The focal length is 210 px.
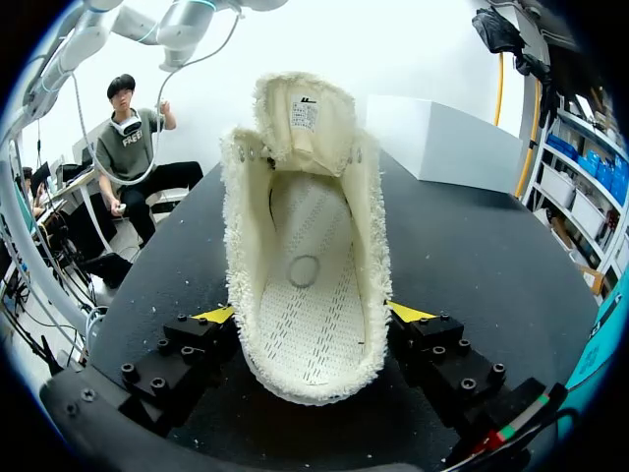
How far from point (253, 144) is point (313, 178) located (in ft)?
0.261

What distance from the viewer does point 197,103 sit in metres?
1.104

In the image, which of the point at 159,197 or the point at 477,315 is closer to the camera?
the point at 477,315

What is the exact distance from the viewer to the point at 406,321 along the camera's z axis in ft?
0.257

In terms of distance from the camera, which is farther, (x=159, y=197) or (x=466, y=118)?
(x=159, y=197)

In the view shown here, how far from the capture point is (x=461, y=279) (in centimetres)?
14.9

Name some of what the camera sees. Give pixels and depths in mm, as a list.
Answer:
- shoe (306,276): 140 mm

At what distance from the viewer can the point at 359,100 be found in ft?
3.962

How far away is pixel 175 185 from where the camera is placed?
1111 millimetres

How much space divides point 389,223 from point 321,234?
0.089 metres

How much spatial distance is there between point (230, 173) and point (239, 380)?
112mm

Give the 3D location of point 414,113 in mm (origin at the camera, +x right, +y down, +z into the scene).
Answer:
(176, -216, 297)

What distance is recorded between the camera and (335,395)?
0.064 m

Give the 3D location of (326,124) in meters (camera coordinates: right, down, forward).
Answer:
(0.007, -0.079, 0.135)

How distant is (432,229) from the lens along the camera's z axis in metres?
0.207

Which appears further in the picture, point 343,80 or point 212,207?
point 343,80

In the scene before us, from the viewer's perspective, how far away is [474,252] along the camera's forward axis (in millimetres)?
176

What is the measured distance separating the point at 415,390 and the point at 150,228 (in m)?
1.341
